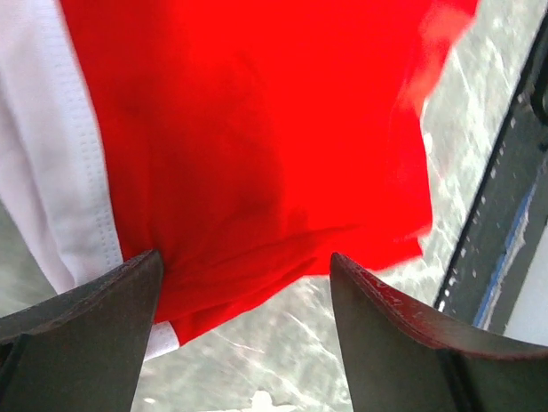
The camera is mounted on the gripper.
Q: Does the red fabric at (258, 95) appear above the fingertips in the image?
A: yes
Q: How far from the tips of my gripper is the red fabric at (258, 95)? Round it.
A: 7 cm
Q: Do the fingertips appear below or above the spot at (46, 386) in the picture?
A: above
